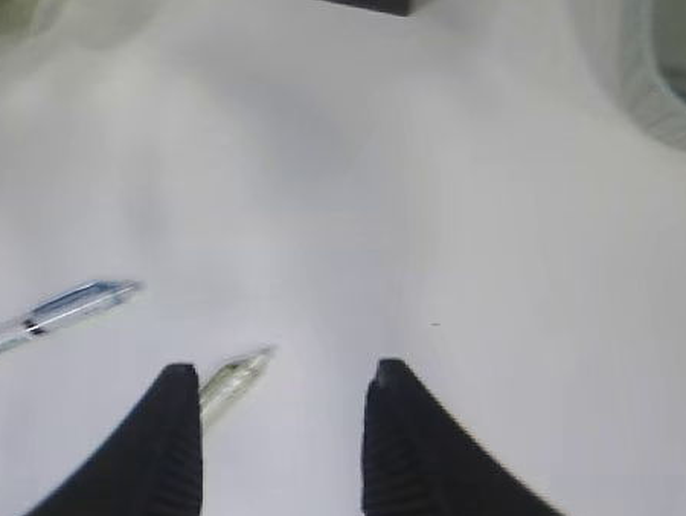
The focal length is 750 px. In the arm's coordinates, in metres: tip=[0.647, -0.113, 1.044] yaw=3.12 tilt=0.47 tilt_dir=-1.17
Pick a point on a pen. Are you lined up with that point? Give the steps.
Pen: at (96, 296)
Going straight down, the gripper lands at: (376, 276)
Error right in the picture ≈ -0.146 m
Error up in the picture ≈ -0.011 m
Picture right, in the arm's axes = (cos(yaw), sin(yaw)) = (cos(3.12), sin(3.12)) = (-1.000, 0.022)
Picture up, in the arm's axes = (-sin(yaw), cos(yaw)) = (-0.022, -1.000)
Move = error right × picture right + error up × picture up = -0.146 × (-1.000, 0.022) + (-0.011) × (-0.022, -1.000) = (0.146, 0.008) m
Goal = tip + move = (0.647, -0.113) + (0.146, 0.008) = (0.793, -0.105) m
Distance to move = √(0.146² + 0.008²) = 0.146 m
Lined up (within 0.02 m)? 0.146 ≥ 0.02, so no
